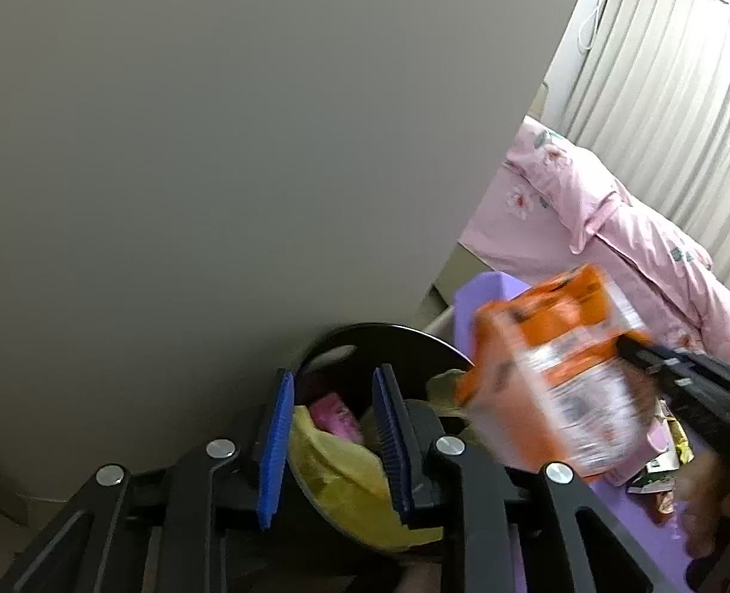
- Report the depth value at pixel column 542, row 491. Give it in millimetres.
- Around 66 millimetres.
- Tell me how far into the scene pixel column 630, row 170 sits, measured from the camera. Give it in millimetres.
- About 2058 millimetres.
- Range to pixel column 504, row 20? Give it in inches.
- 6.5 inches from the camera.
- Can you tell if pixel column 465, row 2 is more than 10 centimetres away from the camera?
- Yes.
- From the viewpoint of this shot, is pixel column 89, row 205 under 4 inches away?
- No.
